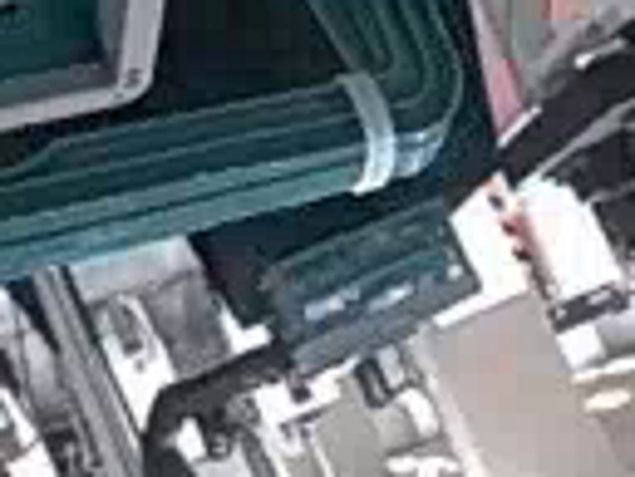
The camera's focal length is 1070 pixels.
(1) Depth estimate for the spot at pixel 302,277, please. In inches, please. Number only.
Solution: 95.5
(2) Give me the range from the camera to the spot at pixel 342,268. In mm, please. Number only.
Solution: 2462
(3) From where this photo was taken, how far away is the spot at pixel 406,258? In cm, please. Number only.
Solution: 252.9
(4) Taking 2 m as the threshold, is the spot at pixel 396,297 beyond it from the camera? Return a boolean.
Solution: True
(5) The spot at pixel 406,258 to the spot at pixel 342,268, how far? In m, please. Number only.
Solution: 0.168
